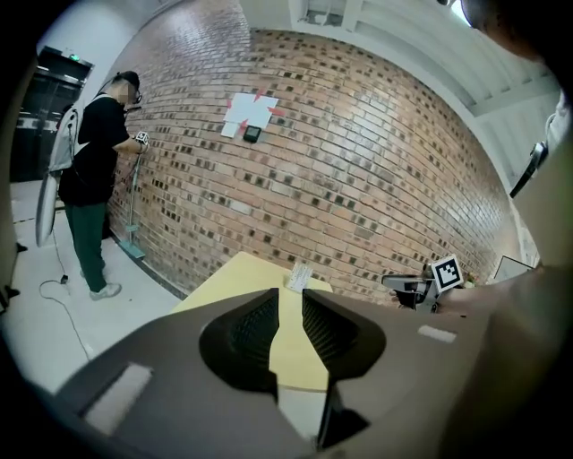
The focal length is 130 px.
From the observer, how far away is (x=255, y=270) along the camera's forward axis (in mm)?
689

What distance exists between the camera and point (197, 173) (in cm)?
75.5

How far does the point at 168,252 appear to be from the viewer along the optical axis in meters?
0.89

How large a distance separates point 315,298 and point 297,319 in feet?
1.61

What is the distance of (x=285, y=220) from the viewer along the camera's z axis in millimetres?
769

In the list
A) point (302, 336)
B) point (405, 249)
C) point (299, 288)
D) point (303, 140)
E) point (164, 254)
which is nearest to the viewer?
point (302, 336)

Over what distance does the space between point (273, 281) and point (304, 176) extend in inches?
22.95

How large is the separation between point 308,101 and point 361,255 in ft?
3.23

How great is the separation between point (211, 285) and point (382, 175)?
40.35 inches

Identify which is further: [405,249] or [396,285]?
[405,249]

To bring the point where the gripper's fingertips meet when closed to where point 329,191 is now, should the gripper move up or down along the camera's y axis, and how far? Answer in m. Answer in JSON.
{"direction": "up", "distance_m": 0.245}

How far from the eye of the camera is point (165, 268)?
0.93 metres

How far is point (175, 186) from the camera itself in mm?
784

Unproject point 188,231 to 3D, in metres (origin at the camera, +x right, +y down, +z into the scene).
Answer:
(-0.708, 0.041, 0.838)

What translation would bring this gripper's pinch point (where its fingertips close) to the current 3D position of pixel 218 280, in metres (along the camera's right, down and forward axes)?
(-0.301, 0.174, 0.399)

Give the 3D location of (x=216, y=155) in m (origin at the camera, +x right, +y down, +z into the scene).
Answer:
(-0.443, -0.436, 0.724)

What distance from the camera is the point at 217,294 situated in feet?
1.43

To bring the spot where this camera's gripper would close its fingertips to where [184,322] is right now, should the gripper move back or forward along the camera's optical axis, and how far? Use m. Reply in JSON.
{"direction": "back", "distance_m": 0.063}

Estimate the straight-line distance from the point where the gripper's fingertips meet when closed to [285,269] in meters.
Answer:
0.74

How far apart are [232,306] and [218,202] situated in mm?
838

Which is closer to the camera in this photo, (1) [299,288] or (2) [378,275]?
(1) [299,288]

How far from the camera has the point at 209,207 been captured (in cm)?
79.1

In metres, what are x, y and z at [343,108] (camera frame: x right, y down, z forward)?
(0.324, -0.686, 0.612)

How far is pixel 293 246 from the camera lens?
794 mm

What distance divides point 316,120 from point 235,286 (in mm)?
939

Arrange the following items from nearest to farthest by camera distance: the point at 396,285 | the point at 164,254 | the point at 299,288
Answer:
1. the point at 396,285
2. the point at 299,288
3. the point at 164,254

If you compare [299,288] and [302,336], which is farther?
[299,288]
